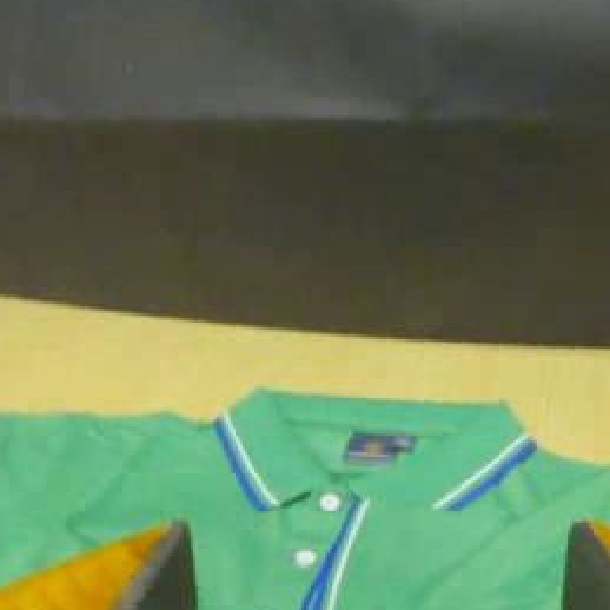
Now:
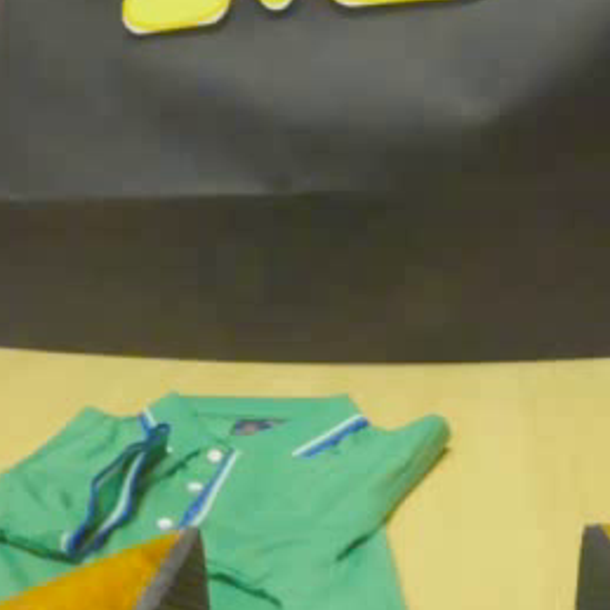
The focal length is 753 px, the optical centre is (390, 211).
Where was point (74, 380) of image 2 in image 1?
[132, 355]
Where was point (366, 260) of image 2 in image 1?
[531, 214]
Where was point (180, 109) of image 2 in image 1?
[282, 4]
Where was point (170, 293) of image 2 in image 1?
[260, 245]
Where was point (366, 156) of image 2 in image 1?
[545, 75]
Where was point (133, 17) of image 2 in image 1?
out of view
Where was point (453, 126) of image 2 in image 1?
out of view
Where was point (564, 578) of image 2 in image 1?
out of view
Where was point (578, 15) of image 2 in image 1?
out of view
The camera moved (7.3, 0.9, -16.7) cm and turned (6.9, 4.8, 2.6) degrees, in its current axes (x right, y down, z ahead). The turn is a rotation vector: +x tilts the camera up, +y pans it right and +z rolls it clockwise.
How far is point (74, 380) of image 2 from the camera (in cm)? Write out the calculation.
Match in image 1: (132, 355)
Lens distortion: too large to triangulate
Depth by eye ≈ 64.8 cm
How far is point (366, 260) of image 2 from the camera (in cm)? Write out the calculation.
Match in image 1: (531, 214)
Lens distortion: too large to triangulate
Depth by eye ≈ 65.1 cm
